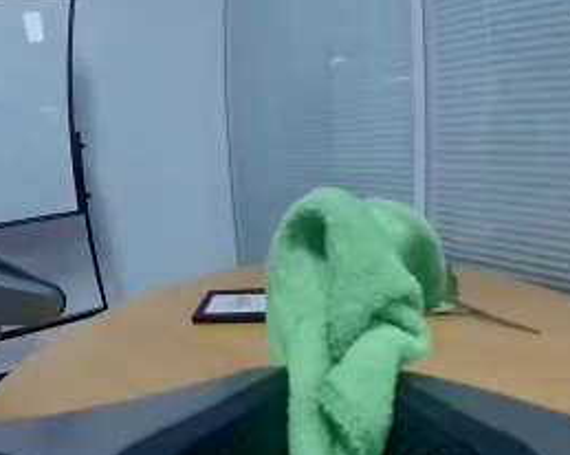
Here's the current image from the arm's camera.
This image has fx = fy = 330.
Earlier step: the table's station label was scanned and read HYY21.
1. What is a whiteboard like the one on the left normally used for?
It is normally used for writing or drawing with dry-erase markers.
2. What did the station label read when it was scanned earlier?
It read HYY21.
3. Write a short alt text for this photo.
A gripper holds a fuzzy green cloth above a wooden table in an office-like room.
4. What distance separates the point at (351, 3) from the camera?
0.862 meters from the camera.
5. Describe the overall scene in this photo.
A dark gripper holds a fuzzy green cloth in front of a light wooden table, where a dark-framed item lies flat. Behind the table are a pale wall and glass panels with blinds, and part of a whiteboard shows on the left.
